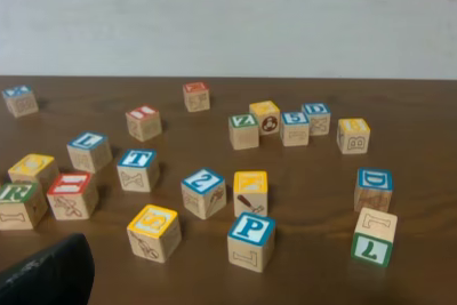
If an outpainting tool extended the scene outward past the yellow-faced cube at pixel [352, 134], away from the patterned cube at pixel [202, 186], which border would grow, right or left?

Right.

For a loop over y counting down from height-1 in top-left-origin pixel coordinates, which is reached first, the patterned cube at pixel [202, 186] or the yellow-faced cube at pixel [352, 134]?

The patterned cube.

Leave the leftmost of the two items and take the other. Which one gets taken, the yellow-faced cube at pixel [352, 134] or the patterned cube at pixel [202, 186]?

The yellow-faced cube.

